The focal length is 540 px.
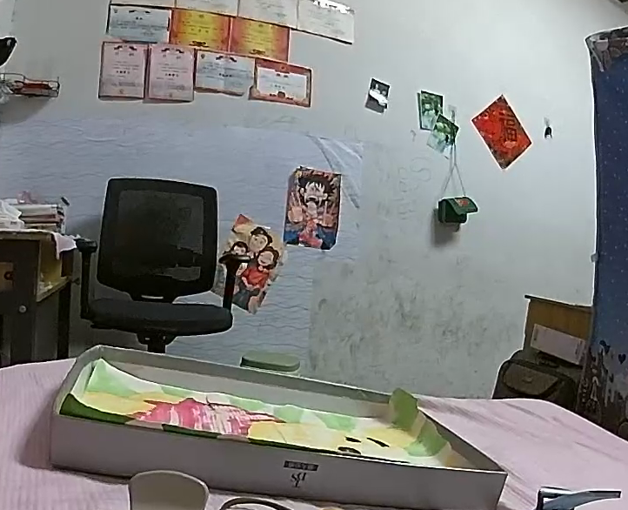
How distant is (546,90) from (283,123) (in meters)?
1.766

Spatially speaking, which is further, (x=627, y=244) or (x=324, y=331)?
(x=324, y=331)

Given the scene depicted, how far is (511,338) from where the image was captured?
9.511 feet

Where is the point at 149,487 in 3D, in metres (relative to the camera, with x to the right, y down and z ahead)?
(-0.066, 0.094, 0.195)

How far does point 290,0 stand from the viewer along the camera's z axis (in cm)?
246.7

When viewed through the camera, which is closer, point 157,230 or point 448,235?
point 157,230

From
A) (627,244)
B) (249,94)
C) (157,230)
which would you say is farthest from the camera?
(249,94)

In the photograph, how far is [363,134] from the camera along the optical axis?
8.449ft

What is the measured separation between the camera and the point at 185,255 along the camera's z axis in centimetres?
206.0

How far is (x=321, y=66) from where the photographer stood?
2.509 meters

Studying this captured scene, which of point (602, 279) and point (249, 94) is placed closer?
point (602, 279)

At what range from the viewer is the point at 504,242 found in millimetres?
2875

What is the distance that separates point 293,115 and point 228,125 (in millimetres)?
310

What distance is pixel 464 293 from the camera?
2.775m

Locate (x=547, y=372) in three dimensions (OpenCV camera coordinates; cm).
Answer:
(79.2, 33.3, 164.7)

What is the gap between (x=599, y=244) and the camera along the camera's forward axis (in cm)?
155.3

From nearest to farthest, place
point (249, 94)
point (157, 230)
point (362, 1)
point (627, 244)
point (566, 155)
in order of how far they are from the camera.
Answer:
point (627, 244), point (157, 230), point (249, 94), point (362, 1), point (566, 155)

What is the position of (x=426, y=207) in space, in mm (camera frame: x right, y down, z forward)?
(573, -258, 2693)

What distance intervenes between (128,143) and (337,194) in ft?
3.167

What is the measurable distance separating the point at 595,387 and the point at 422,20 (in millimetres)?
2082

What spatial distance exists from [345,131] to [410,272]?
0.745 metres

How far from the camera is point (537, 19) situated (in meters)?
3.058

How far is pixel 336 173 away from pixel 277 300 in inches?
26.10
